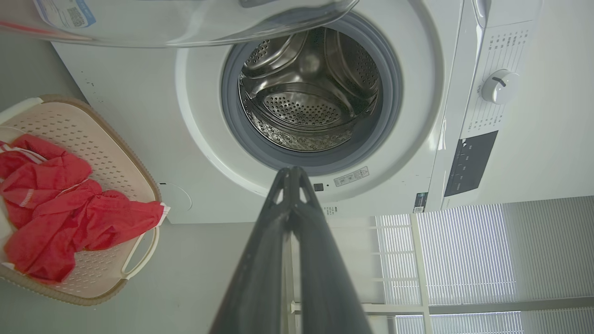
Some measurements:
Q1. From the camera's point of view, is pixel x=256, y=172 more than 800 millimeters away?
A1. no

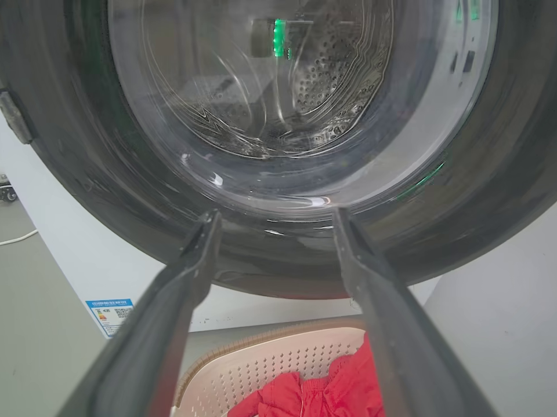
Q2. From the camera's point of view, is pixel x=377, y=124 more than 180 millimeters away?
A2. yes

